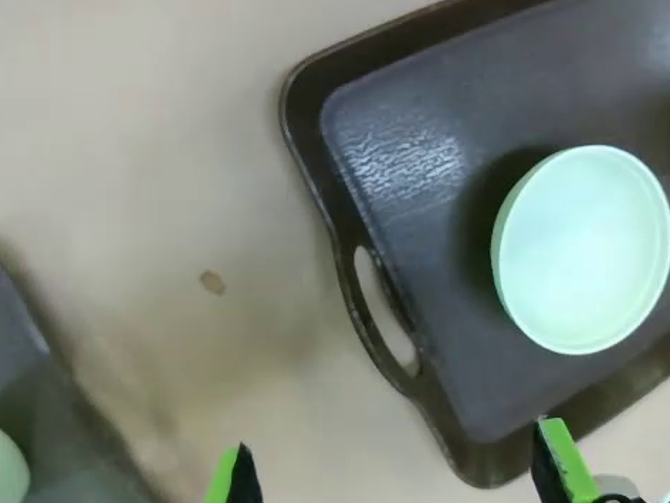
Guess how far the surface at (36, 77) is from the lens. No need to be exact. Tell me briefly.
The estimated depth of the surface at (36, 77) from the camera is 24 centimeters.

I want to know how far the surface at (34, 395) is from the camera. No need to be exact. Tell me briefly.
The estimated depth of the surface at (34, 395) from the camera is 26 centimeters.

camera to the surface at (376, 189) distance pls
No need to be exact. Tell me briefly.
Looking through the camera, the surface at (376, 189) is about 28 centimeters away.

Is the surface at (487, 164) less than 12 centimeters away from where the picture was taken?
no

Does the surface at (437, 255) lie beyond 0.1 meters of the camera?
yes

